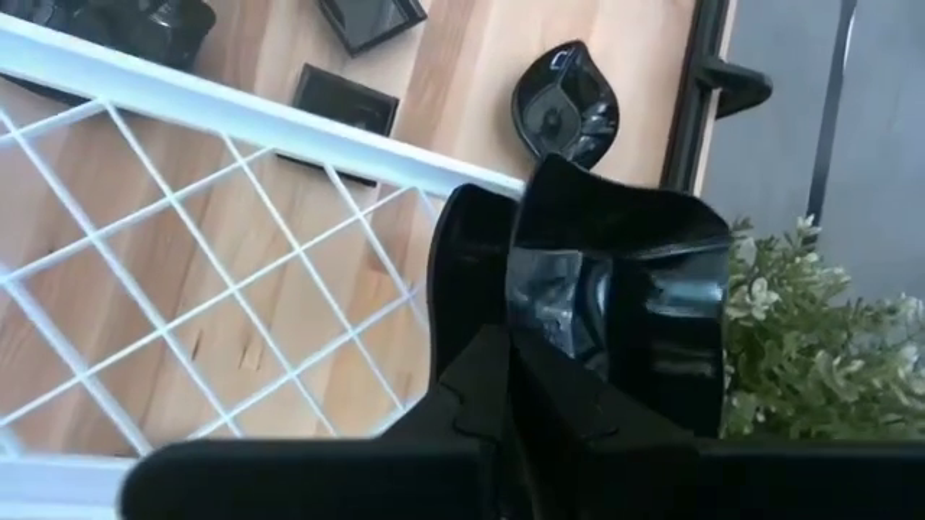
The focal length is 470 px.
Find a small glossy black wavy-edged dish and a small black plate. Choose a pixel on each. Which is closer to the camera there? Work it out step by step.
Small glossy black wavy-edged dish: pixel (564, 101), depth ≈ 34.3 cm
Small black plate: pixel (367, 22), depth ≈ 30.7 cm
Depths: 30.7 < 34.3
Answer: small black plate
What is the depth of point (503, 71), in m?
0.350
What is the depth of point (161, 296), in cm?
27.5
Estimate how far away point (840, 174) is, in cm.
179.5
